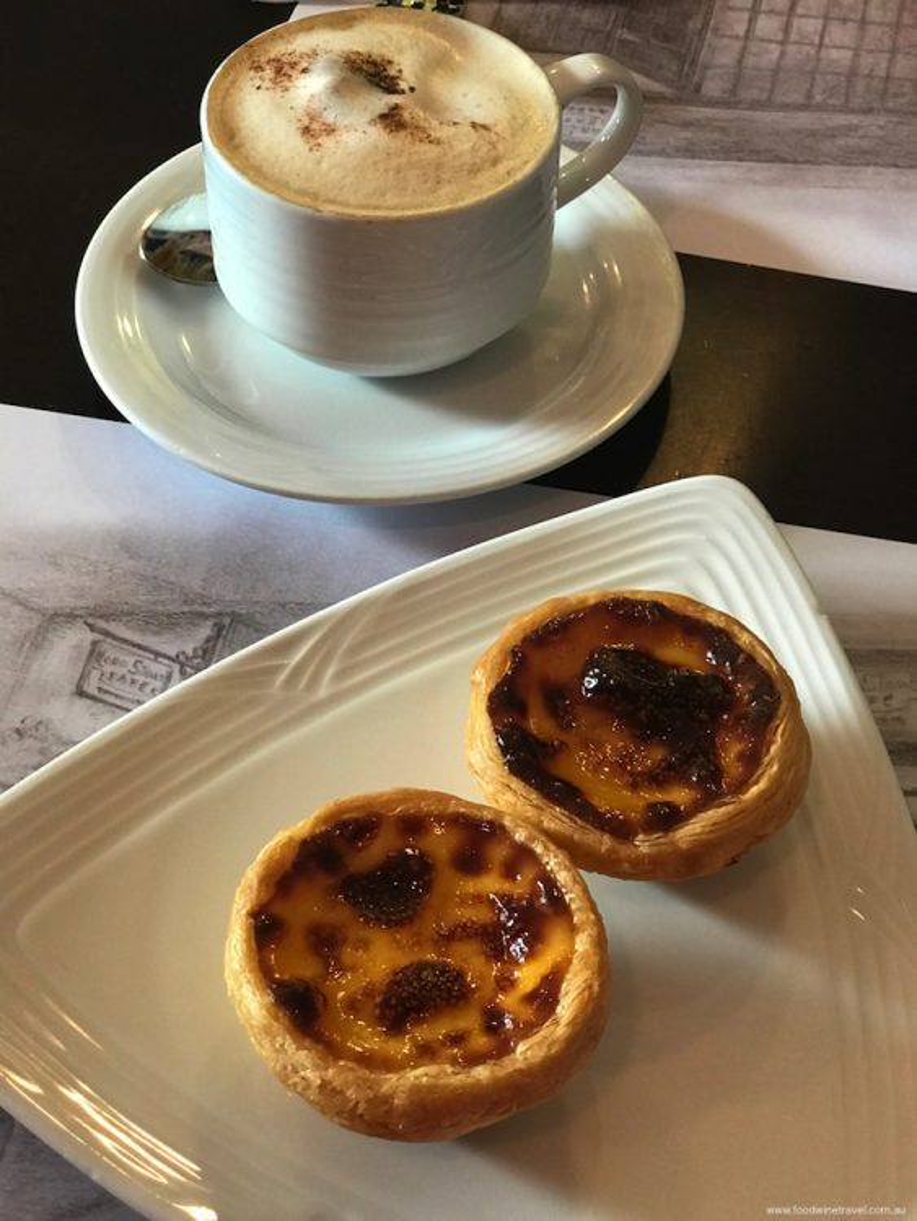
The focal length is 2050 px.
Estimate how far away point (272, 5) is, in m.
0.629
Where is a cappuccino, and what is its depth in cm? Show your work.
Position in the image: (383, 113)
Endpoints: (207, 109), (556, 116)
Span in the image = √((556 − 207)² + (116 − 109)²) = 349 px
Actual span ≈ 8.2 cm
Depth = focal length × actual span ÷ span in the image = 2050 × 8.2 ÷ 349 = 48.2 cm
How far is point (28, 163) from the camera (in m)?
0.575
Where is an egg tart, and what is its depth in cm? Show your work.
Position in the image: (417, 964)
Endpoints: (232, 922), (606, 1003)
Span in the image = √((606 − 232)² + (1003 − 922)²) = 383 px
Actual span ≈ 7.6 cm
Depth = focal length × actual span ÷ span in the image = 2050 × 7.6 ÷ 383 = 40.7 cm
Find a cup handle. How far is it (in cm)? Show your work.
Position in the image: (614, 127)
Endpoints: (587, 189), (600, 56)
Span in the image = √((600 − 587)² + (189 − 56)²) = 134 px
Actual span ≈ 3.4 cm
Depth = focal length × actual span ÷ span in the image = 2050 × 3.4 ÷ 134 = 52.0 cm
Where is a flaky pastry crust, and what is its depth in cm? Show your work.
Position in the image: (430, 1081)
Endpoints: (225, 958), (596, 1039)
Span in the image = √((596 − 225)² + (1039 − 958)²) = 380 px
Actual span ≈ 7.2 cm
Depth = focal length × actual span ÷ span in the image = 2050 × 7.2 ÷ 380 = 38.8 cm
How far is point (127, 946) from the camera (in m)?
0.414
